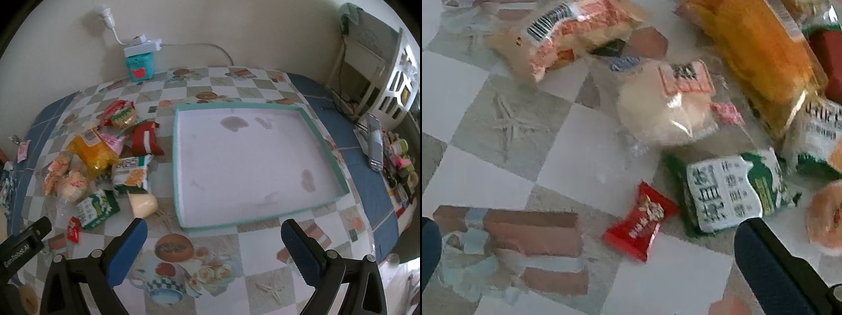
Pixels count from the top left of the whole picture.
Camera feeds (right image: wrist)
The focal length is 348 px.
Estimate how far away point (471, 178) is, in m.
0.210
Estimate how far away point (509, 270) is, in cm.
18.6
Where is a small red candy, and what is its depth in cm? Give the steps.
Pixel: (642, 222)
Edges: (620, 253), (663, 194)
Size in pixels = sqrt((663 - 620)^2 + (253 - 194)^2) = 73 px
Actual size: about 4.2 cm
Distance = focal length * actual size / size in pixels = 348 * 4.2 / 73 = 20.0 cm
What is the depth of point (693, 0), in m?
0.200
